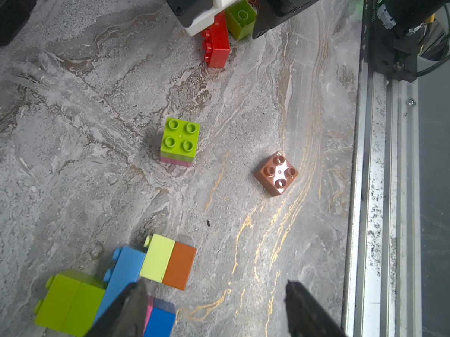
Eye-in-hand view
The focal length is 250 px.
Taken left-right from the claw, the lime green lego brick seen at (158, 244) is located 47 mm to the left.
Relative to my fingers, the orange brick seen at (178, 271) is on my left.
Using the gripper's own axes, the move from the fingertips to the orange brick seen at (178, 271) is 31 mm to the left, 81 mm down and 79 mm forward.
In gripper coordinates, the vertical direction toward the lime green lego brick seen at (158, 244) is down.
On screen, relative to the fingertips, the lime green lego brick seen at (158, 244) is higher.
